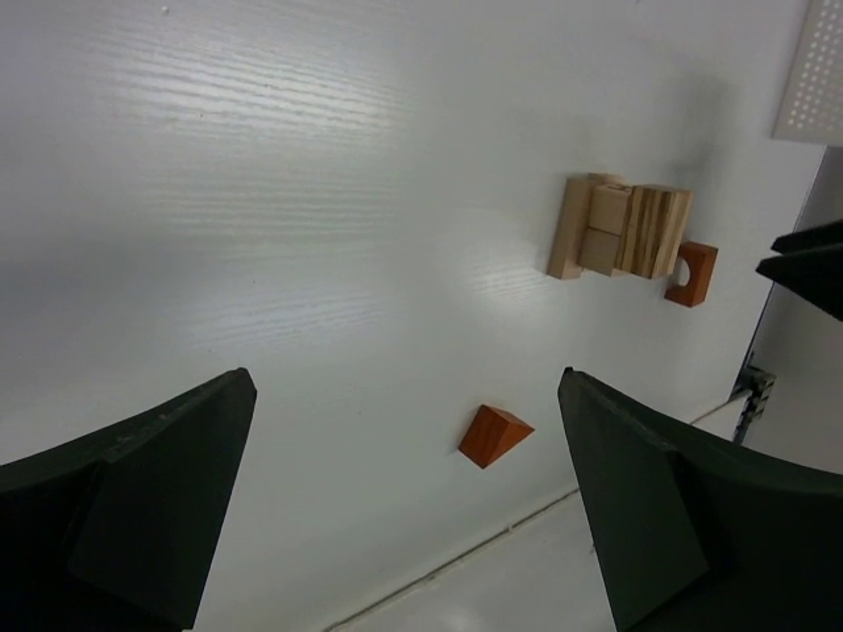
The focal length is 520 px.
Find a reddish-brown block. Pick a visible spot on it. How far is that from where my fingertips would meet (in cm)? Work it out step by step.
Where the fingertips would meet: pixel (403, 380), depth ≈ 14.9 cm
Reddish-brown block: pixel (495, 431), depth ≈ 39.3 cm
Ahead = object depth - fingertip depth = 39.3 - 14.9 = 24.4 cm
Right of the fingertips ≈ 6.0 cm
Down from the fingertips ≈ 6.9 cm
Total distance = sqrt(ahead^2 + right^2 + down^2) = sqrt(24.4^2 + 6.0^2 + 6.9^2) = 26.1 cm
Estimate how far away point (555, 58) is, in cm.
32.1
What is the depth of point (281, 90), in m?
0.225
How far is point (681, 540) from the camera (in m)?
0.078
